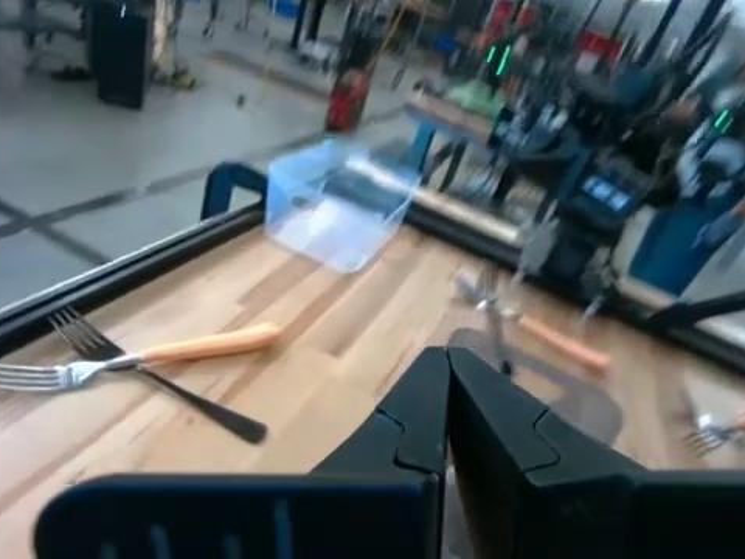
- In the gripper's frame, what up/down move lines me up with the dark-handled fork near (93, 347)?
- down 0.112 m
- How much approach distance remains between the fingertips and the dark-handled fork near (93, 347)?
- approx. 0.229 m
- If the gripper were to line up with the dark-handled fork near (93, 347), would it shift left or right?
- left
